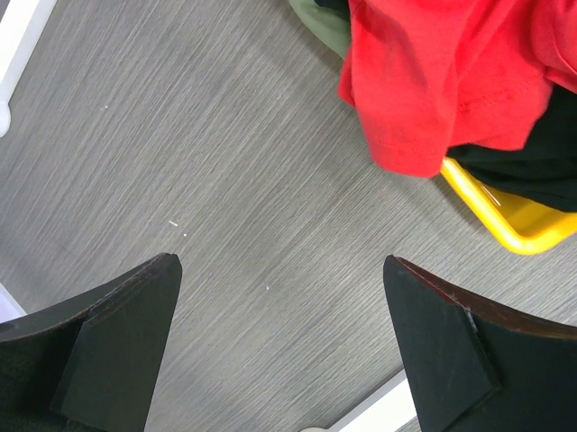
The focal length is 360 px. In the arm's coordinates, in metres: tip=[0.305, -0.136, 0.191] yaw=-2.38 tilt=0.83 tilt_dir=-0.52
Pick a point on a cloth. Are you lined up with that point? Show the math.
Cloth: at (537, 173)
Where the gripper would land, going straight down: (342, 220)
Gap right in the picture ~ 0.121 m
Gap up in the picture ~ 0.039 m
Picture right, in the arm's axes = (cos(yaw), sin(yaw)) = (cos(-2.38), sin(-2.38)) = (-0.724, -0.690)
Picture up, in the arm's axes = (-sin(yaw), cos(yaw)) = (0.690, -0.724)
Move = gap right * picture right + gap up * picture up = 0.121 * (-0.724, -0.690) + 0.039 * (0.690, -0.724) = (-0.061, -0.112) m
Goal = tip + move = (0.305, -0.136) + (-0.061, -0.112) = (0.244, -0.248) m
Length of the move = sqrt((-0.061)**2 + (-0.112)**2) = 0.128 m
Lined up (within 0.02 m)? 0.128 >= 0.02, so no
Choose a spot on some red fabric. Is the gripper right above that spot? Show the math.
Red fabric: at (442, 74)
Where the gripper would land, going straight down: (342, 220)
Gap right in the picture ~ 0.065 m
Gap up in the picture ~ 0.081 m
Picture right, in the arm's axes = (cos(yaw), sin(yaw)) = (cos(-2.38), sin(-2.38)) = (-0.724, -0.690)
Picture up, in the arm's axes = (-sin(yaw), cos(yaw)) = (0.690, -0.724)
Move = gap right * picture right + gap up * picture up = 0.065 * (-0.724, -0.690) + 0.081 * (0.690, -0.724) = (0.009, -0.103) m
Goal = tip + move = (0.305, -0.136) + (0.009, -0.103) = (0.314, -0.239) m
Length of the move = sqrt(0.009**2 + (-0.103)**2) = 0.103 m
Lined up (within 0.02 m)? 0.103 >= 0.02, so no
